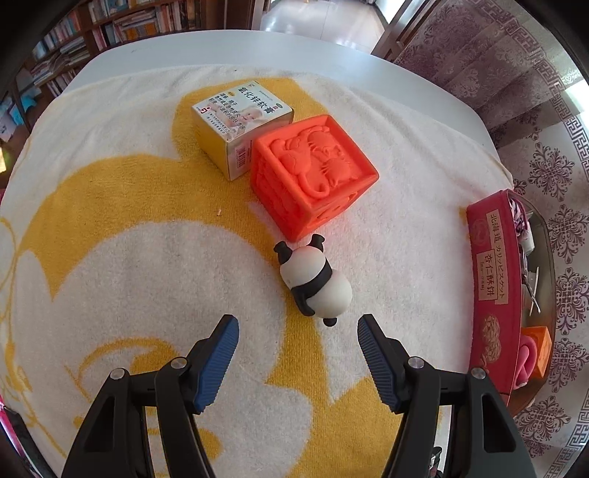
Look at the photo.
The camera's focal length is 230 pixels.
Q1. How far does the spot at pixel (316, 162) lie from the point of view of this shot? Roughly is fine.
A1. 4 inches

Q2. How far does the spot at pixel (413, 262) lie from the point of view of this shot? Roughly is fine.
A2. 7 inches

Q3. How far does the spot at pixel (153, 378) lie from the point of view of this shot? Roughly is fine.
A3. 3 inches

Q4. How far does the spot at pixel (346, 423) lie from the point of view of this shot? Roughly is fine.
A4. 5 inches

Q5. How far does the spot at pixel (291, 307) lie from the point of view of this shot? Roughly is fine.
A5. 6 inches

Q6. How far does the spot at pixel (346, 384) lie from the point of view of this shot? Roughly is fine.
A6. 5 inches

